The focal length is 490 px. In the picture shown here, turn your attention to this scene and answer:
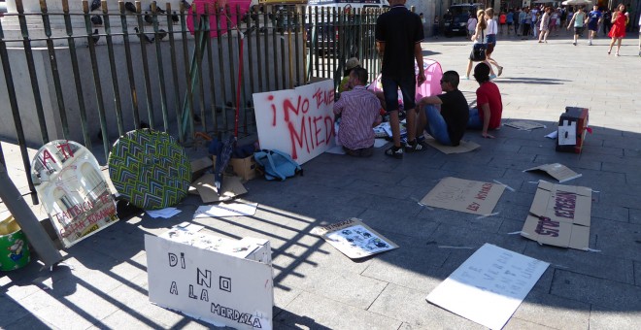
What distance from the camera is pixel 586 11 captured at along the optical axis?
42938 millimetres

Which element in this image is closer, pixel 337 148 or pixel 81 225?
pixel 81 225

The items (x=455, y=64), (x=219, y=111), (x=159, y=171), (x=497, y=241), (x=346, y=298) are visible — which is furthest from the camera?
(x=455, y=64)

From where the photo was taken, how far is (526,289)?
3041 millimetres

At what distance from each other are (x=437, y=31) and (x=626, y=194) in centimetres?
2874

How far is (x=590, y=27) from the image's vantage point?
21.6 metres

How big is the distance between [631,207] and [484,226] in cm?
145

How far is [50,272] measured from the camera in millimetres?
3428

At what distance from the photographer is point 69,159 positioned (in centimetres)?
387

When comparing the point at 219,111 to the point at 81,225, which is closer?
the point at 81,225

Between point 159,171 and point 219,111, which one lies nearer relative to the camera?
point 159,171

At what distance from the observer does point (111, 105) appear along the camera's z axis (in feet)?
20.2

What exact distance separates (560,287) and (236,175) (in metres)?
3.27

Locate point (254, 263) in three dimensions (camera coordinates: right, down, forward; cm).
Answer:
(-33, 50, 248)

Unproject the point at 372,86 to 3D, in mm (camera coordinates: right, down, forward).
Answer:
(856, -1287, 8039)

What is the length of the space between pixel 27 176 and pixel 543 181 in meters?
4.74

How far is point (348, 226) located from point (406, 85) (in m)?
2.45

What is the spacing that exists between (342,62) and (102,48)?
3833mm

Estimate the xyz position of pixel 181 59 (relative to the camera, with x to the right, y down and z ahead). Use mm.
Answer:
(-2020, -1528, 7078)

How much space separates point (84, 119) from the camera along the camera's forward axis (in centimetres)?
446

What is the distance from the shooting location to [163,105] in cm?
529

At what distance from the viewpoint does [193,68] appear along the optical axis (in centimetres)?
593

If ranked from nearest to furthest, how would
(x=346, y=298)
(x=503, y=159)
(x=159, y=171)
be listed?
(x=346, y=298) < (x=159, y=171) < (x=503, y=159)
